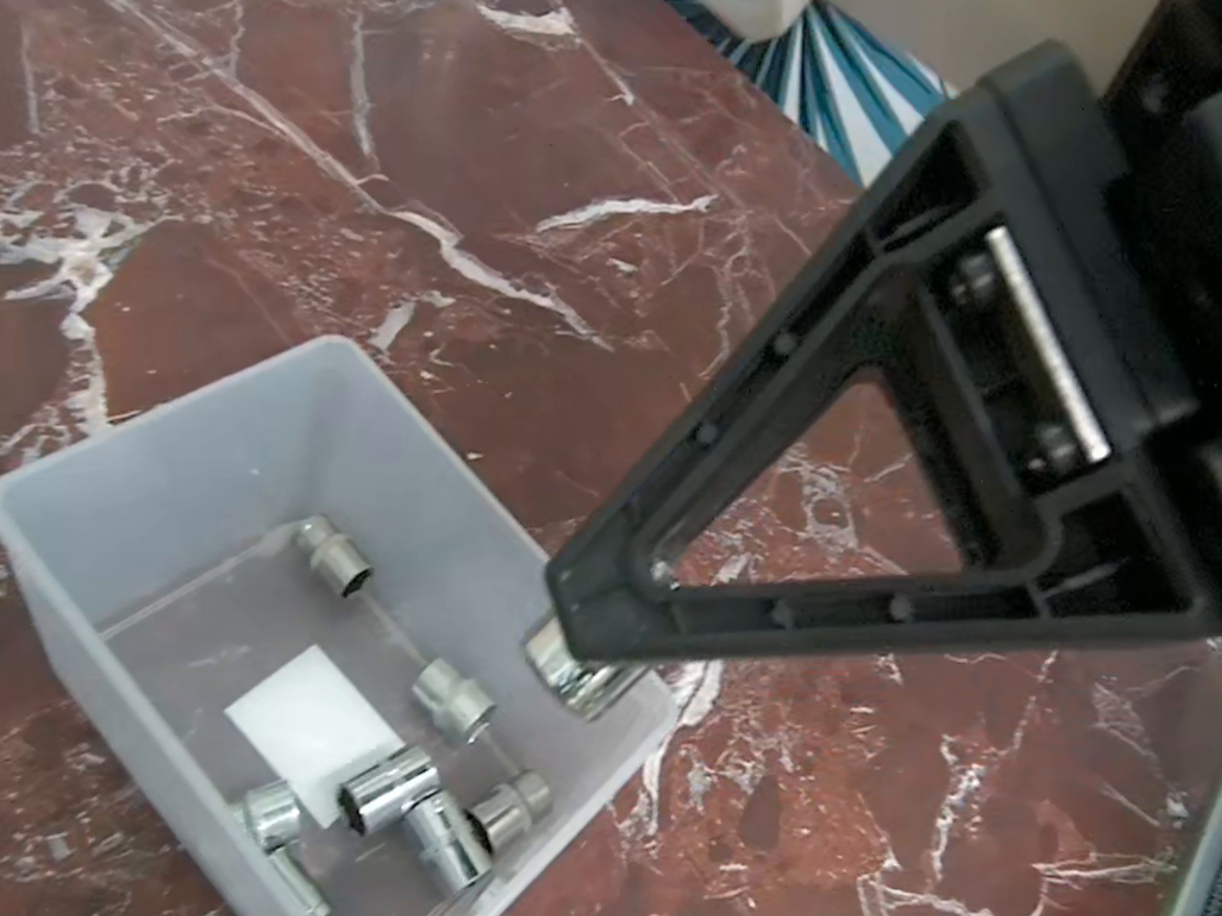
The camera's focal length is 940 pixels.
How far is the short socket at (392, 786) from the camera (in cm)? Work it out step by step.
Real size ≈ 2.8 cm
Opposite edges: (343, 816), (432, 763)
Size in pixels = √((432 - 343)² + (816 - 763)²) = 104 px
Distance = focal length × real size / size in pixels = 940 × 2.8 / 104 = 25.3 cm
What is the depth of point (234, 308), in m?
0.36
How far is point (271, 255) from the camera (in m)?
0.39
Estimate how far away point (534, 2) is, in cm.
57.3
